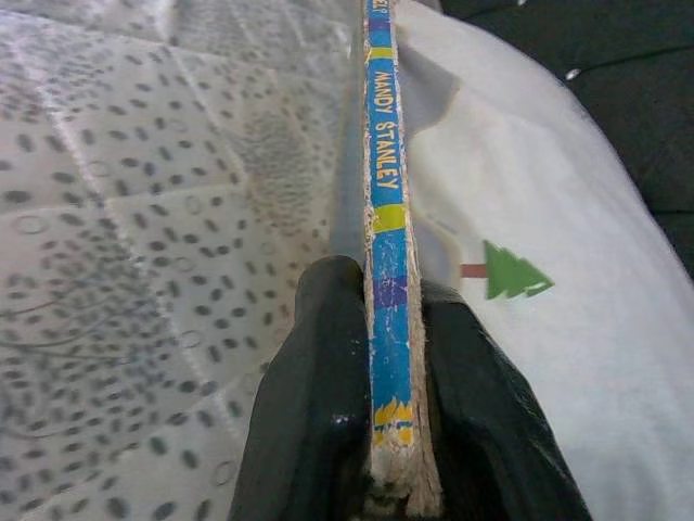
### Depth to point (454, 173), please.
a) 8.3 inches
b) 39.3 inches
c) 23.4 inches
d) 14.0 inches
d) 14.0 inches

### When you look at this picture and think about how far things are from the camera, which would you say is nearer, point (24, 34) or point (67, 333)?
a) point (24, 34)
b) point (67, 333)
b) point (67, 333)

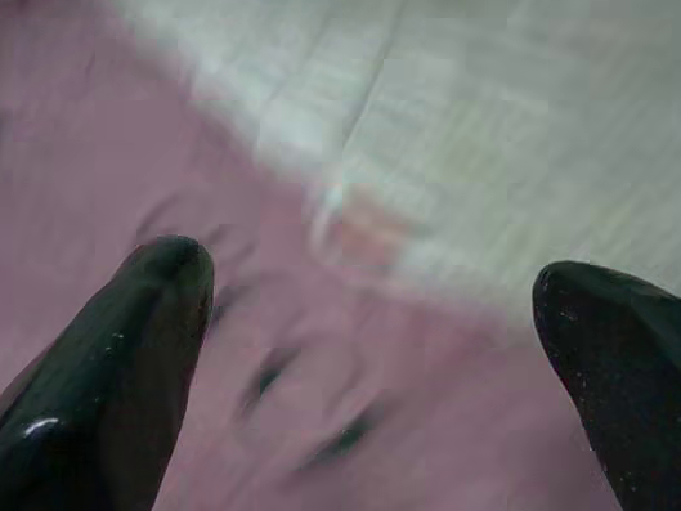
### Depth to point (205, 161), please.
a) 15.2 inches
b) 29.2 inches
a) 15.2 inches

### When you look at this picture and think about how far things are from the camera, which would you say is nearer, point (606, 395) or point (370, 397)?
a) point (606, 395)
b) point (370, 397)
a) point (606, 395)

